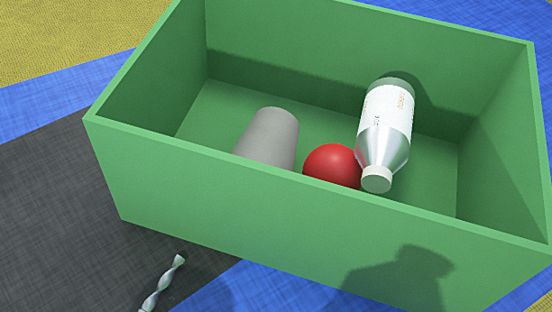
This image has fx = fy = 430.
The actual distance between the bottle at (384, 133) and the point at (442, 44) is close to 13 cm.
In this image, the depth of the bottle at (384, 133) is roughly 45 cm.
Between the point at (41, 33) and the point at (442, 44), the nearer to the camera turns out to be the point at (442, 44).
When the point at (379, 255) and the point at (153, 21) are compared by camera distance, the farther is the point at (153, 21).
The distance from the point at (379, 255) to the point at (41, 33) is 182 cm.
The distance of the point at (280, 58) from the point at (458, 8) is about 43 cm.
Along the optical axis, the point at (458, 8) is offset behind the point at (492, 196) by 37 cm.
The vector from the point at (492, 196) to the point at (153, 21) has a length of 172 cm.
